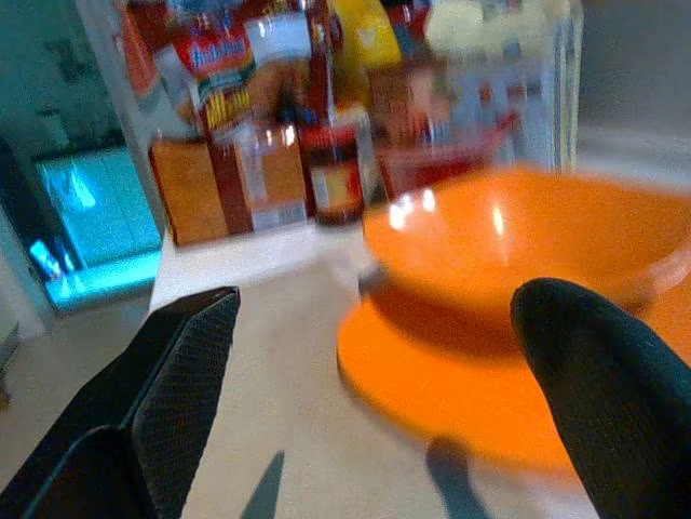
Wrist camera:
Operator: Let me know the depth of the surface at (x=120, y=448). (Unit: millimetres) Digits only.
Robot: 58
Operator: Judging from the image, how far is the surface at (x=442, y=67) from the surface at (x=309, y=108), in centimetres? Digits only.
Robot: 14.8
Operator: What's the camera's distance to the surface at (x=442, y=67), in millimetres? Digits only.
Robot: 411
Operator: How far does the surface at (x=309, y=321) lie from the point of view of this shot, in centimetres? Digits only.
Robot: 31.9
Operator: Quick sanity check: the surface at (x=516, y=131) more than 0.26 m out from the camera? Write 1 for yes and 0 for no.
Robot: 1
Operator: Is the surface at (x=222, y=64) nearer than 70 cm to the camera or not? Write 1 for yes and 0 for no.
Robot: 1
